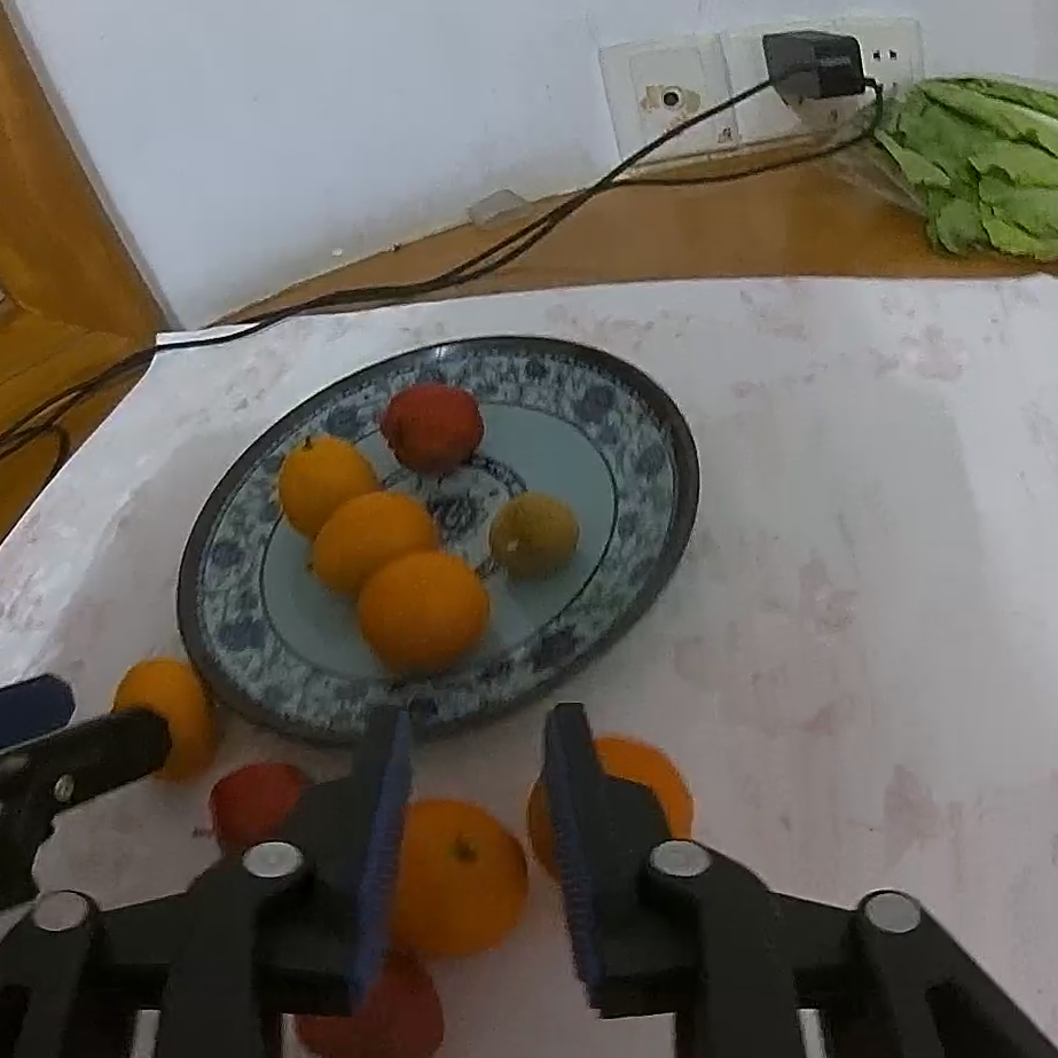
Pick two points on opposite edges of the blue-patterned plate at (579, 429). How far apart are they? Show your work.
Physical size: about 16.9 cm
Opposite edges: (191, 657), (685, 421)
Size in the image = sqrt((685 - 191)^2 + (657 - 421)^2) = 547 px
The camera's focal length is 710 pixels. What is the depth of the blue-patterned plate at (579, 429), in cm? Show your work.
Depth = focal length * physical size / size in the image = 710 * 16.9 / 547 = 21.9 cm
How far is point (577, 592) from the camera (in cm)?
19.7
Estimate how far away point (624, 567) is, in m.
0.195
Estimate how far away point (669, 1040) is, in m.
0.118
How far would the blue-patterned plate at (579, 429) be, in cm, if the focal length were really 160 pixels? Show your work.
Depth = focal length * physical size / size in the image = 160 * 16.9 / 547 = 4.9 cm
